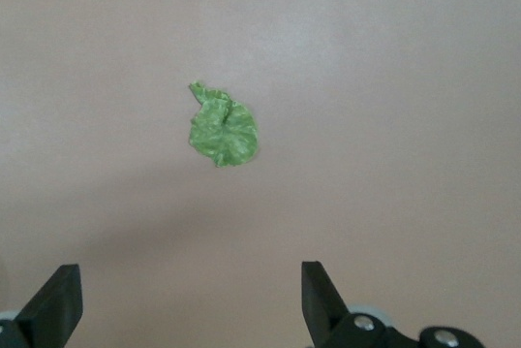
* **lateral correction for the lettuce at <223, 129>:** Right
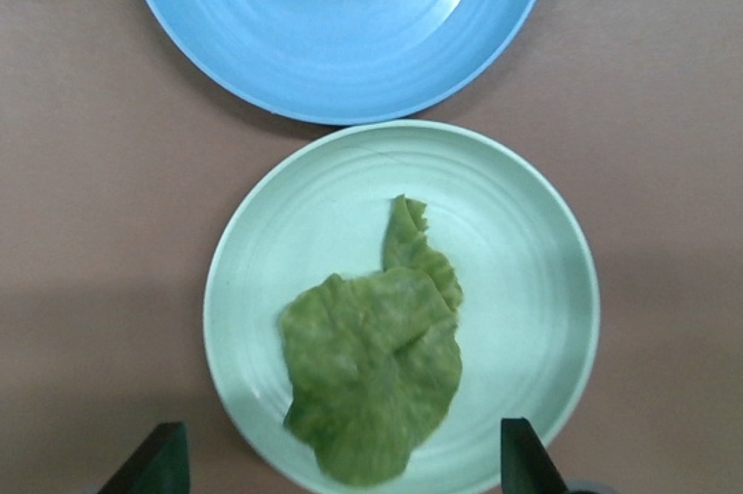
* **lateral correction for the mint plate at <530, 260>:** Right
